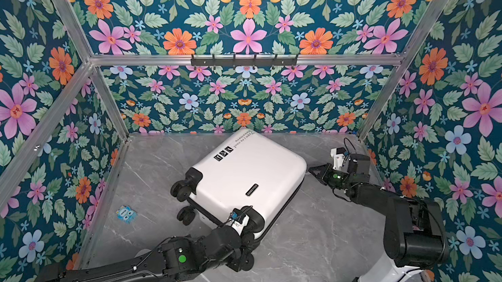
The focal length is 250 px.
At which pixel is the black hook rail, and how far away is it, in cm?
(208, 60), 92.9 cm
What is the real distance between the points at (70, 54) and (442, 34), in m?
1.24
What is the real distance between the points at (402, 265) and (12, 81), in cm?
101.2
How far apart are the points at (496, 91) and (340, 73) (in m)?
0.47
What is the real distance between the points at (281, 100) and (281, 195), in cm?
50.2
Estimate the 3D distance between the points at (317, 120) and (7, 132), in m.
1.15
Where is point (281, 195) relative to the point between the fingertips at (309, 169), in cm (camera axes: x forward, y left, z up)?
-17.2, 14.6, -7.6
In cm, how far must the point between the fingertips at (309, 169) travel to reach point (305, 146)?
25.0
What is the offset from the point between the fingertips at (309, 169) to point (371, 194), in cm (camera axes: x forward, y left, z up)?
-30.6, -6.6, -5.3
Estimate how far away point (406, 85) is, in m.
0.96
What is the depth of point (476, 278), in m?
0.69
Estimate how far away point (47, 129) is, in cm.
72.1
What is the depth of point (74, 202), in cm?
90.4
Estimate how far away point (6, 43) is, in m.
0.63
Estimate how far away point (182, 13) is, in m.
0.82
